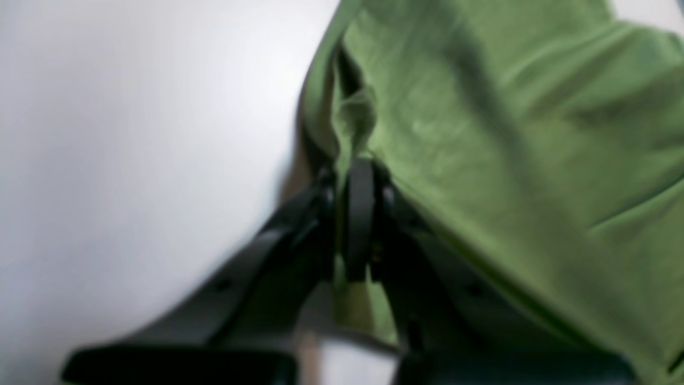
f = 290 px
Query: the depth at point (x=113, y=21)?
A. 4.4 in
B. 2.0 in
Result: A.
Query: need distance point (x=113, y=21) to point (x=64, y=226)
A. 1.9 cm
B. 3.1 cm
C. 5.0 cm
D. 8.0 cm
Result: D.
